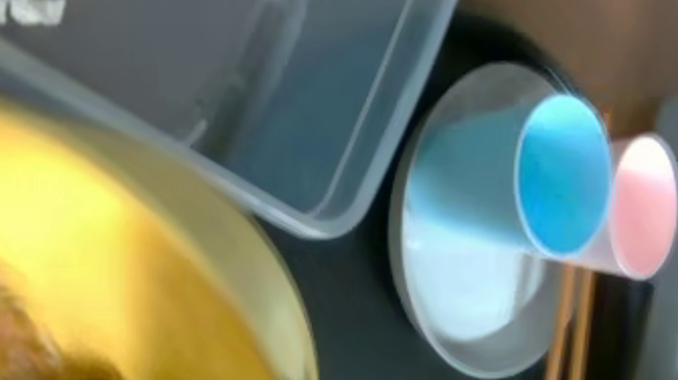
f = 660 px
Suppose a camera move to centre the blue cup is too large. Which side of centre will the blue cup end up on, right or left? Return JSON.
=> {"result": "left"}
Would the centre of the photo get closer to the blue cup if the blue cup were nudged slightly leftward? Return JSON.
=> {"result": "yes"}
